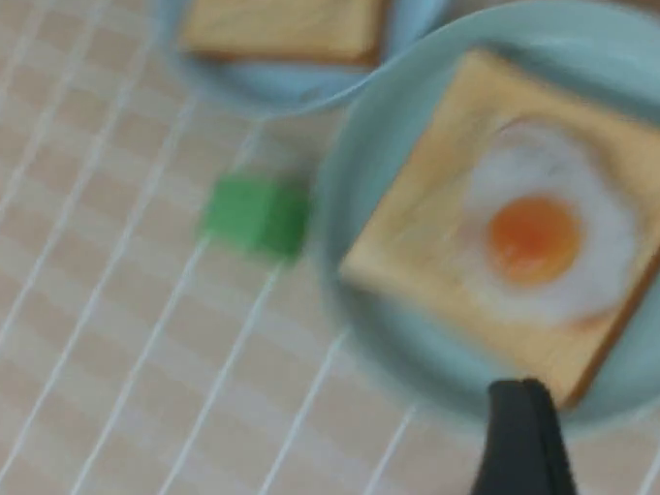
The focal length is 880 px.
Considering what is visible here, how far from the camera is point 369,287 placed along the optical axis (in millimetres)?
387

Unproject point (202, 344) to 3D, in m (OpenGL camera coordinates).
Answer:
(-0.062, -0.047, -0.433)

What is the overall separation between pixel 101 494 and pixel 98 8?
0.274 m

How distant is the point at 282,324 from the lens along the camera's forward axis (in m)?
0.413

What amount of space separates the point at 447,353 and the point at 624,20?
152 millimetres

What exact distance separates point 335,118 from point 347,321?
0.104m

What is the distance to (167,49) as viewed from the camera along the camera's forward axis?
18.29 inches

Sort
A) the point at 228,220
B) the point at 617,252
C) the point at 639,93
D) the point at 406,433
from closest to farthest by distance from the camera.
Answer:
the point at 617,252 < the point at 639,93 < the point at 406,433 < the point at 228,220

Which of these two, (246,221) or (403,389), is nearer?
(403,389)

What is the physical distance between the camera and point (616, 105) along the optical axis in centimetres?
35.0

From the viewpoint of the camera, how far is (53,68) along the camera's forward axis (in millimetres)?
530

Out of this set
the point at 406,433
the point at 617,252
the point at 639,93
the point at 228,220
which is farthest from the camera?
the point at 228,220

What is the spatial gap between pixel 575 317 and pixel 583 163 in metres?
0.059

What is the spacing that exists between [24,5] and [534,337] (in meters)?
0.394

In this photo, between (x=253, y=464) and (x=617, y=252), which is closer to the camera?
(x=617, y=252)

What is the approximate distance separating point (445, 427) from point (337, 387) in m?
0.054

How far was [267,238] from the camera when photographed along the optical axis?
0.395 metres

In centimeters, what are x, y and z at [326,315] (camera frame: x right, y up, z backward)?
(-0.2, -3.1, -40.2)

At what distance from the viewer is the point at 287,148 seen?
432mm

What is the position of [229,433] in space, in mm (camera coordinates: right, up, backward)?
(-47, -87, -414)

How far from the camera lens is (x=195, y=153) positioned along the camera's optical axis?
46.1 centimetres

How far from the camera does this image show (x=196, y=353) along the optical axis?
1.423ft
